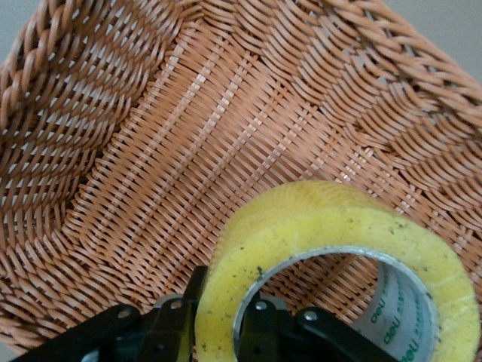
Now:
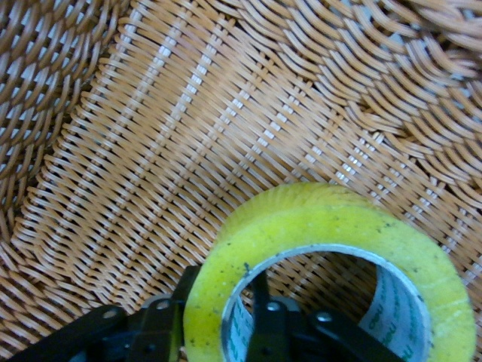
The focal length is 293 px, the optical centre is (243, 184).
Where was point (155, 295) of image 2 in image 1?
[182, 278]
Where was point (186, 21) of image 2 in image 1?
[219, 55]
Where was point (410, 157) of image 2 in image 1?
[393, 168]
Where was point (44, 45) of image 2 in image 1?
[111, 72]
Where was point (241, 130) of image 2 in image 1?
[260, 143]
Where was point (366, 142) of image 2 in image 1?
[359, 155]
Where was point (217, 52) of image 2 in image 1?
[242, 80]
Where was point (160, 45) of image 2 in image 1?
[198, 73]
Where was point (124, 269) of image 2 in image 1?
[156, 255]
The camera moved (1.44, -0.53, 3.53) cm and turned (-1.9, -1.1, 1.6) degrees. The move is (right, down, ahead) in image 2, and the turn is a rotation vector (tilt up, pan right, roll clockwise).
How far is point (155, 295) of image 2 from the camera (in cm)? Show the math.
In image 1: (182, 278)
Lens distortion: small
Corrected for the turn = (182, 278) rotated by (1.9, 1.1, -1.6) degrees = (191, 269)
Parallax in x = 191 - 155 = 36 px
Pixels from centre = 191 - 243 = -52 px
Depth = (focal length * move right - pixels from centre * move ahead) / parallax = (293 * 1.44 - (-52) * 3.53) / 36 = (421.92 - (-183.56)) / 36 = 605.48 / 36 = 16.8 cm
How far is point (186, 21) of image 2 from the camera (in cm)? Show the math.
In image 1: (219, 55)
Lens distortion: small
Corrected for the turn = (219, 55) rotated by (1.9, 1.1, -1.6) degrees = (221, 44)
Parallax in x = 221 - 186 = 35 px
Pixels from centre = 221 - 243 = -22 px
Depth = (focal length * move right - pixels from centre * move ahead) / parallax = (293 * 1.44 - (-22) * 3.53) / 35 = (421.92 - (-77.66)) / 35 = 499.58 / 35 = 14.3 cm
